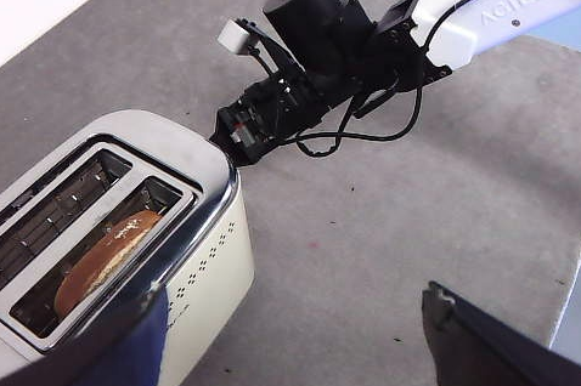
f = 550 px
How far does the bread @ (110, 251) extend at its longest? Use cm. Approx. 9.7 centimetres
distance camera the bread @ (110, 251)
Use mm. Approx. 401 millimetres
